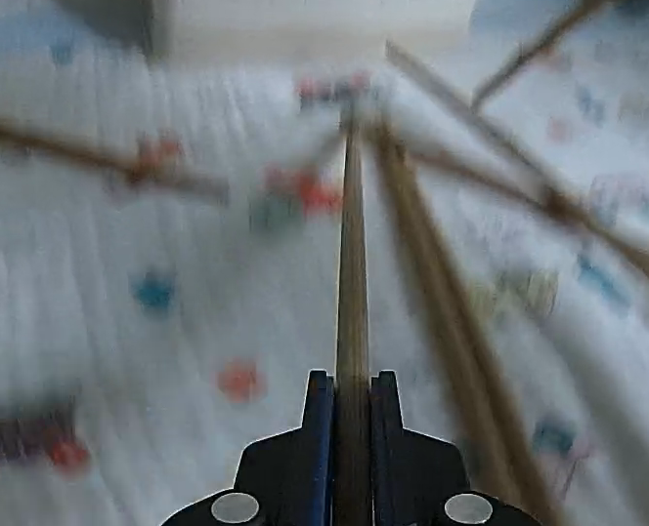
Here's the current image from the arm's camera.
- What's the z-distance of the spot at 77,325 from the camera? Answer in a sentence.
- From where the picture was taken, the spot at 77,325 is about 18.3 centimeters away.
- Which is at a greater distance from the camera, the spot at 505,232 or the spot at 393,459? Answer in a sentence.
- Of the pair the spot at 505,232 and the spot at 393,459, the one farther out is the spot at 505,232.
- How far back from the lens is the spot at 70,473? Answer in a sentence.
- Measured from the camera, the spot at 70,473 is 15.0 centimeters away.
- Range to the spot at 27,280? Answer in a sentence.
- From where the picture was taken, the spot at 27,280 is about 19.1 centimeters away.
